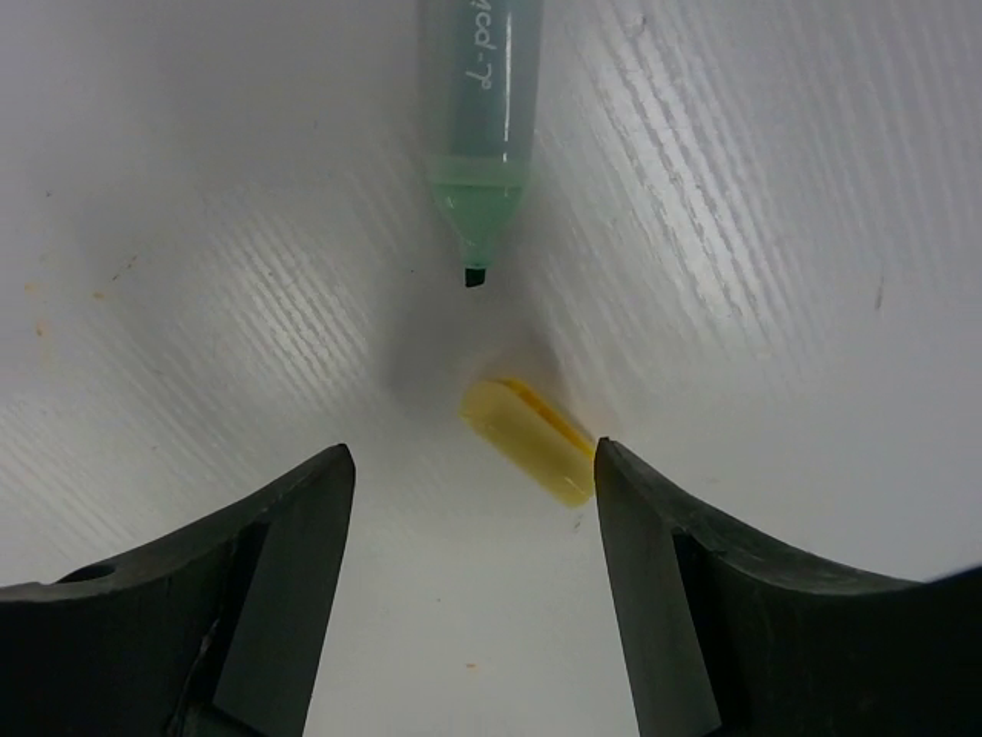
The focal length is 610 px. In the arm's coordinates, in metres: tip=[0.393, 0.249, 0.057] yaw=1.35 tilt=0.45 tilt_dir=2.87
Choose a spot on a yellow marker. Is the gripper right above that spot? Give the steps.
Yellow marker: at (507, 413)
Spot straight below the gripper: (473, 420)
Offset right in the picture ~ 0.010 m
Offset up in the picture ~ 0.003 m
Picture right, in the arm's axes = (cos(yaw), sin(yaw)) = (cos(1.35), sin(1.35)) = (0.219, 0.976)
Picture up, in the arm's axes = (-sin(yaw), cos(yaw)) = (-0.976, 0.219)
Move = offset right * picture right + offset up * picture up = 0.010 * (0.219, 0.976) + 0.003 * (-0.976, 0.219) = (-0.001, 0.010) m
Target = tip + move = (0.393, 0.249) + (-0.001, 0.010) = (0.392, 0.259) m
Length of the move = sqrt((-0.001)**2 + 0.010**2) = 0.010 m
Lined up (within 0.02 m)? 0.010 < 0.02, so yes
